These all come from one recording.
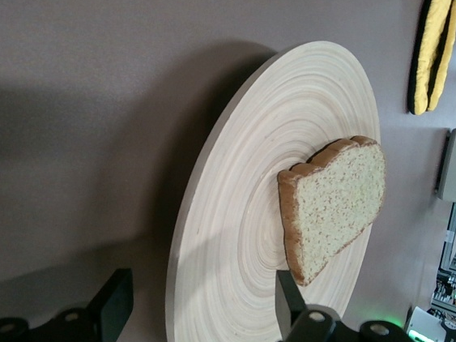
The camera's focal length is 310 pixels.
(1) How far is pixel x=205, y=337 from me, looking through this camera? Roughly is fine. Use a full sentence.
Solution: The z-distance from the camera to pixel x=205, y=337 is 203 millimetres.
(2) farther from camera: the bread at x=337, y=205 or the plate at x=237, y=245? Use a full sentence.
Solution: Of the bread at x=337, y=205 and the plate at x=237, y=245, the one farther from the camera is the bread.
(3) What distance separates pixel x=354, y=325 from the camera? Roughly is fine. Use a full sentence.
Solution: Relative to the camera, pixel x=354, y=325 sits at a depth of 580 millimetres.
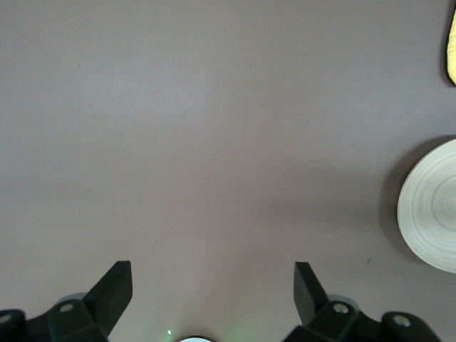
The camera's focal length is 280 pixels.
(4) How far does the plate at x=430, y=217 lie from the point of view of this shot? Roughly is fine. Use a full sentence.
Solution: From where the picture was taken, the plate at x=430, y=217 is about 613 millimetres away.
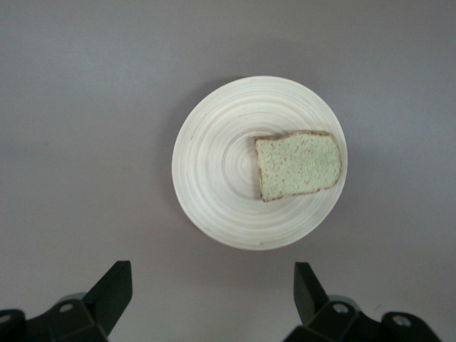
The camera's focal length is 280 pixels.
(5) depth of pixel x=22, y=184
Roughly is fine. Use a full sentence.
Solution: The camera sees pixel x=22, y=184 at a depth of 474 millimetres.
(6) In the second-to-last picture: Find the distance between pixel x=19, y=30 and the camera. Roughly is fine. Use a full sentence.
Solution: In camera coordinates, pixel x=19, y=30 has a depth of 579 millimetres.
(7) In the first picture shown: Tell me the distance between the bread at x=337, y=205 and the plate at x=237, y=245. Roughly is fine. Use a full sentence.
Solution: The straight-line distance between the bread at x=337, y=205 and the plate at x=237, y=245 is 125 millimetres.
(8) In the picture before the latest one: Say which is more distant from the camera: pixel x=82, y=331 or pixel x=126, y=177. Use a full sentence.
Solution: Comparing pixel x=126, y=177 and pixel x=82, y=331, the more distant object is pixel x=126, y=177.
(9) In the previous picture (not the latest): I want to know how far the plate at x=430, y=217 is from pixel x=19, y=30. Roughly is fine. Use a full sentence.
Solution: The distance from the plate at x=430, y=217 to pixel x=19, y=30 is 980 millimetres.
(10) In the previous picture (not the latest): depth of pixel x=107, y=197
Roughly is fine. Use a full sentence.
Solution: Relative to the camera, pixel x=107, y=197 sits at a depth of 638 millimetres.
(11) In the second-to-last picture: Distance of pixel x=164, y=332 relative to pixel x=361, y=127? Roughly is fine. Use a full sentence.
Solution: The actual distance between pixel x=361, y=127 and pixel x=164, y=332 is close to 683 millimetres.
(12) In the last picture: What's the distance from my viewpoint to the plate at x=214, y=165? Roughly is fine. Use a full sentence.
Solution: The depth of the plate at x=214, y=165 is 486 millimetres.
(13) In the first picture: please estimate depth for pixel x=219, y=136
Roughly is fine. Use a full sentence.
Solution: Pixel x=219, y=136 lies at roughly 158 millimetres from the camera.
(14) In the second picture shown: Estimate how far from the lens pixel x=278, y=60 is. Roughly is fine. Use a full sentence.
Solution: The camera sees pixel x=278, y=60 at a depth of 571 millimetres.
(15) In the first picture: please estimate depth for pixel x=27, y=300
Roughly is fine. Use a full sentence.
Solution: Relative to the camera, pixel x=27, y=300 sits at a depth of 143 millimetres.
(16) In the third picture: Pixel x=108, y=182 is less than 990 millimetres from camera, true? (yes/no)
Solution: yes
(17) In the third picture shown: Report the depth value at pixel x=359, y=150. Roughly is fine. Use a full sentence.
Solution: Seen from the camera, pixel x=359, y=150 lies at a depth of 524 millimetres.
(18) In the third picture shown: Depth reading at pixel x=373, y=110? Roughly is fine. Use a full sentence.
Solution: The distance between the lens and pixel x=373, y=110 is 507 millimetres.
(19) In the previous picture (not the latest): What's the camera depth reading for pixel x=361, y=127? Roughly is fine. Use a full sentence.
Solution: Pixel x=361, y=127 has a depth from the camera of 590 millimetres.
